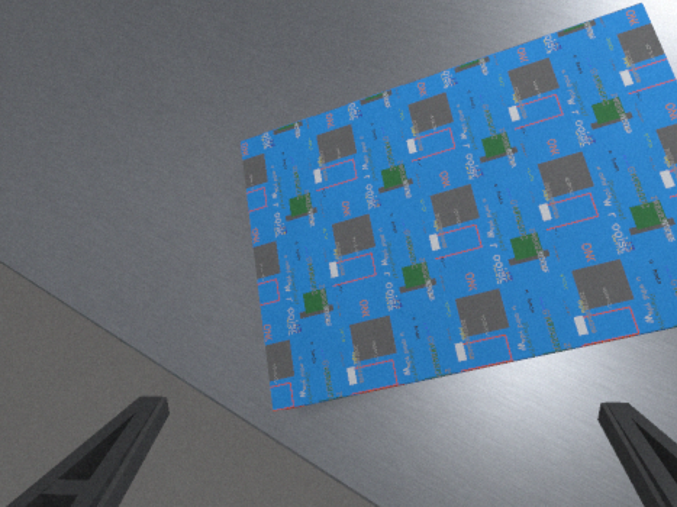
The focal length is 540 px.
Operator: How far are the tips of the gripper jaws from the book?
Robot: approx. 17.8 centimetres
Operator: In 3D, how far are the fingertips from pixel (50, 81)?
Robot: approx. 43.3 centimetres
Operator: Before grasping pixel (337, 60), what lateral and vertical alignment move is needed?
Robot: 3.0 centimetres to the left, then 5.5 centimetres up
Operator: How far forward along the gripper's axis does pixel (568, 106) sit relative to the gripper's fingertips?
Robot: approx. 19.2 centimetres
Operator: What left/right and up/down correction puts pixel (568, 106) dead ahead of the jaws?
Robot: 9.6 centimetres to the right, then 3.7 centimetres up
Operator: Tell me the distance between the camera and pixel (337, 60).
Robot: approx. 35.0 centimetres
